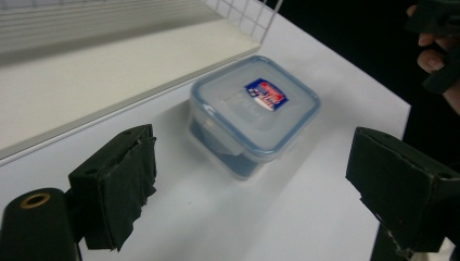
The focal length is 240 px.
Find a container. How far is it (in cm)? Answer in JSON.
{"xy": [254, 106], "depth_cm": 20.7}
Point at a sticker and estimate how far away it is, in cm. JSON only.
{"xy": [267, 95], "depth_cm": 22.2}
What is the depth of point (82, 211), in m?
0.064
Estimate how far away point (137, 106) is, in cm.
22.9
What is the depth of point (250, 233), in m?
0.186
